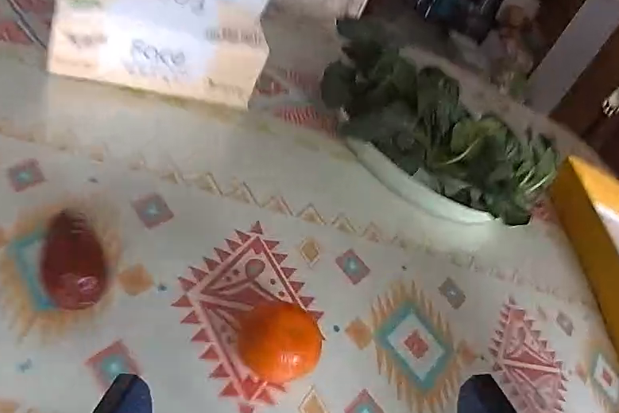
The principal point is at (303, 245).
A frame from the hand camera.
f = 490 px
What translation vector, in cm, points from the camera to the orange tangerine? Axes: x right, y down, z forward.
(-1.0, 3.6, 19.3)

